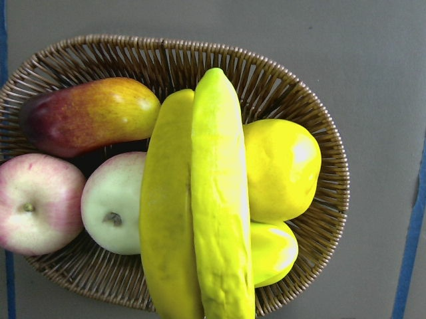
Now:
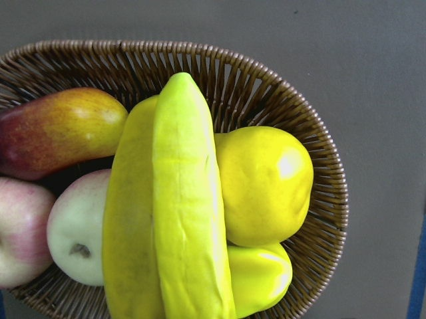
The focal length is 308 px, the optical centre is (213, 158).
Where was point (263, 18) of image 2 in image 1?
[281, 31]
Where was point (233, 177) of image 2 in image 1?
[257, 156]
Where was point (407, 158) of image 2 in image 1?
[398, 157]
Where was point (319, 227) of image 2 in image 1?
[323, 212]
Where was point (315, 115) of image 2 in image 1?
[326, 111]
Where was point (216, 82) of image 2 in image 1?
[240, 81]
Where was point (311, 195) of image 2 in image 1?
[317, 183]
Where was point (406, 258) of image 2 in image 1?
[395, 248]
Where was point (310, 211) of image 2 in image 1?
[315, 198]
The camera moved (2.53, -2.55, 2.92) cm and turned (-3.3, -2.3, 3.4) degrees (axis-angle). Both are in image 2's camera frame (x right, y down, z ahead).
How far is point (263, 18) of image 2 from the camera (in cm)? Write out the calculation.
Match in image 1: (281, 31)
Lens distortion: small
Corrected for the turn = (281, 31) rotated by (3.3, 2.3, -3.4) degrees = (288, 4)
Disparity in x = 288 − 263 = 25 px
Pixels from centre = 288 − 213 = 75 px
Depth = (focal length × move right − pixels from centre × move ahead) ÷ disparity = (308 × 2.53 − 75 × 2.92) ÷ 25 = (779.24 − 219) ÷ 25 = 560.24 ÷ 25 = 22.4 cm
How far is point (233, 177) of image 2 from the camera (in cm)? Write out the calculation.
Match in image 1: (257, 156)
Lens distortion: small
Corrected for the turn = (257, 156) rotated by (3.3, 2.3, -3.4) degrees = (269, 135)
Disparity in y = 135 − 177 = -42 px
Pixels from centre = 135 − 158 = -23 px
Depth = (focal length × move down − pixels from centre × move ahead) ÷ disparity = (308 × (-2.55) − (-23) × 2.92) ÷ (-42) = (-785.4 − (-67.16)) ÷ (-42) = -718.24 ÷ (-42) = 17.1 cm
